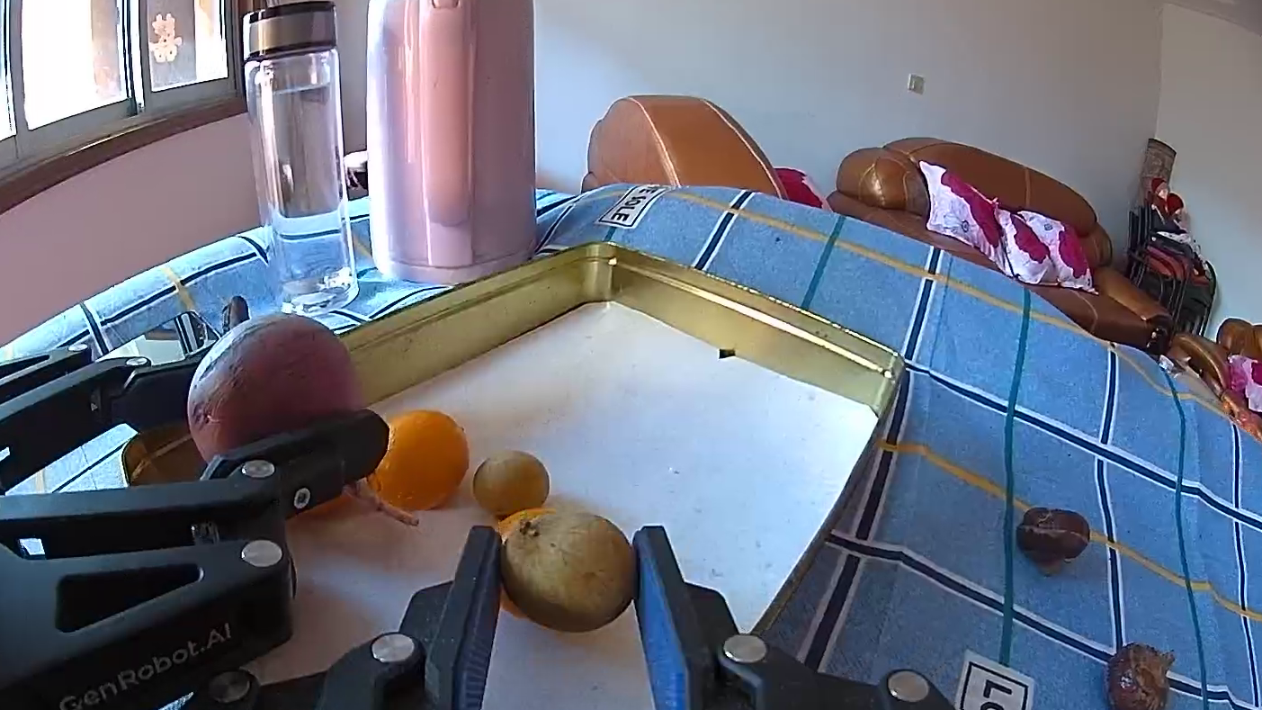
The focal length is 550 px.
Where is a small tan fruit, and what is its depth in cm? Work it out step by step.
Pixel: (568, 566)
Edges: (563, 630), (573, 512)
Span in pixels = √((573 - 563)² + (630 - 512)²) = 118 px
Actual span ≈ 2.4 cm
Distance from the camera = focal length × actual span / span in pixels = 550 × 2.4 / 118 = 11.2 cm
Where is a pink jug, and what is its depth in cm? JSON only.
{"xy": [448, 42], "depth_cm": 25.5}
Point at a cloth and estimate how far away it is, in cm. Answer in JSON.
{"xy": [1017, 411], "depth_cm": 25.5}
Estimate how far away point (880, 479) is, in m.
0.23
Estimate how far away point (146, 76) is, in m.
1.07
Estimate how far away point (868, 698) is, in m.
0.07
